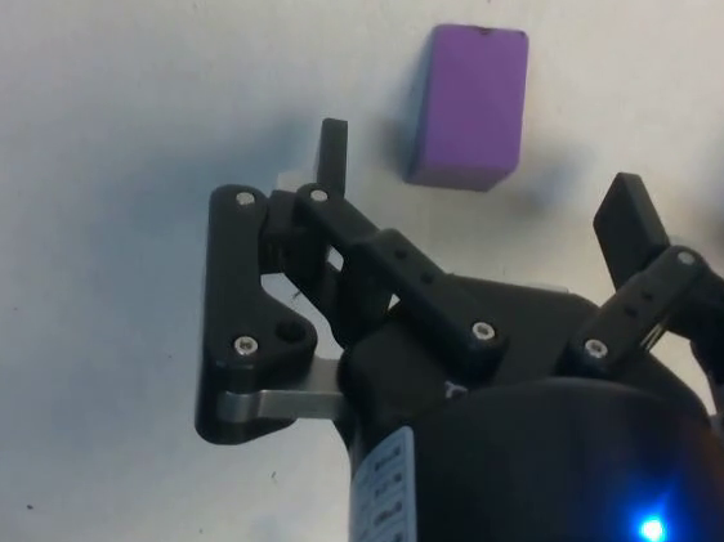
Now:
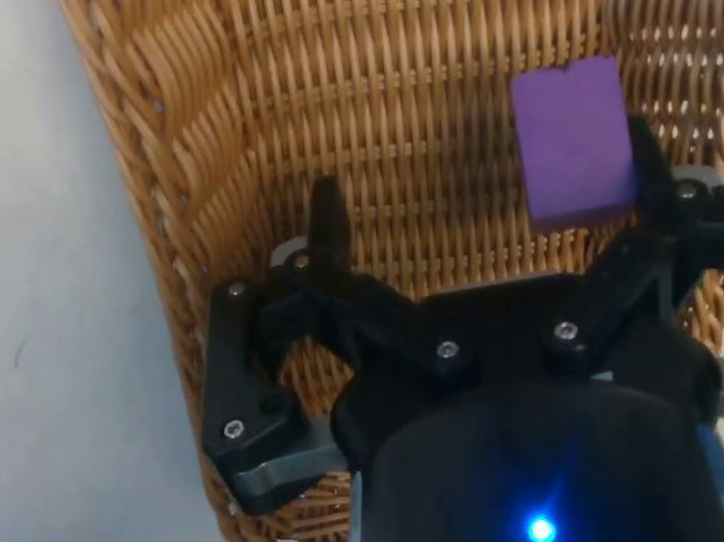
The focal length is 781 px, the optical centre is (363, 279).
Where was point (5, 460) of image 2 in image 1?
[534, 87]
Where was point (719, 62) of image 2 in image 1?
out of view
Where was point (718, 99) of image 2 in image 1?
out of view
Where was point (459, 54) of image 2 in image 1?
out of view
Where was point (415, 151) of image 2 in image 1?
out of view
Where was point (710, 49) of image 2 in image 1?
out of view
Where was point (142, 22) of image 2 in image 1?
out of view
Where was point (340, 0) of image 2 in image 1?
out of view
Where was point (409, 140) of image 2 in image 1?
out of view
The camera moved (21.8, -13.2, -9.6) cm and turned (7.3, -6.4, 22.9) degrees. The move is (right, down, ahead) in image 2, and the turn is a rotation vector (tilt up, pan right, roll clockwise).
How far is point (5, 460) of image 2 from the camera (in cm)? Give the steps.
Match in image 1: (534, 87)
Lens distortion: small
With the camera's turn undone = (534, 87) rotated by (-7.3, 6.4, -22.9) degrees = (550, 116)
Parallax in x = 550 − 5 = 545 px
Pixels from centre = 550 − 363 = 187 px
Depth = (focal length × move right − pixels from centre × move ahead) / parallax = (781 × 21.8 − 187 × (-9.6)) / 545 = (17025.8 − (-1795.2)) / 545 = 18821 / 545 = 34.5 cm
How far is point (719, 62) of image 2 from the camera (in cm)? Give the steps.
Match in image 1: out of view, so can't triangulate
Estimated depth ≈ 24.4 cm
